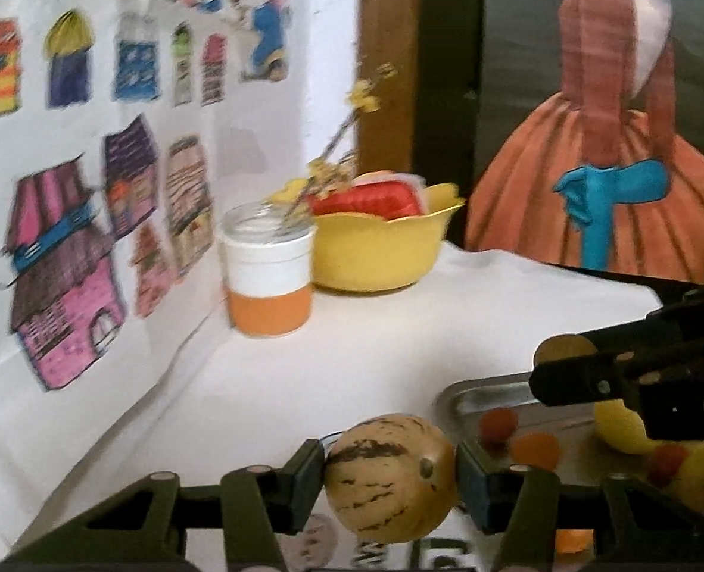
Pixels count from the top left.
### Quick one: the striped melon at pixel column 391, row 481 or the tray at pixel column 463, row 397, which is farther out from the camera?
Between the tray at pixel column 463, row 397 and the striped melon at pixel column 391, row 481, the one lying at greater depth is the tray.

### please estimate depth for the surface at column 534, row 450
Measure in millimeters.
From the viewpoint of this photo, the surface at column 534, row 450 is 229 millimeters away.

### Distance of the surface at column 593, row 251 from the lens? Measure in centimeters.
The z-distance from the camera to the surface at column 593, row 251 is 80.1 centimeters.

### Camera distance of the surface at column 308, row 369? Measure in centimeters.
Looking through the camera, the surface at column 308, row 369 is about 35.2 centimeters away.

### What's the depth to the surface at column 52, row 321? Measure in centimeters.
From the viewpoint of this photo, the surface at column 52, row 321 is 18.8 centimeters away.

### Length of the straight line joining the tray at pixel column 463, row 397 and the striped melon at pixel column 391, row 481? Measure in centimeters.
The estimated distance from the striped melon at pixel column 391, row 481 to the tray at pixel column 463, row 397 is 18.4 centimeters.

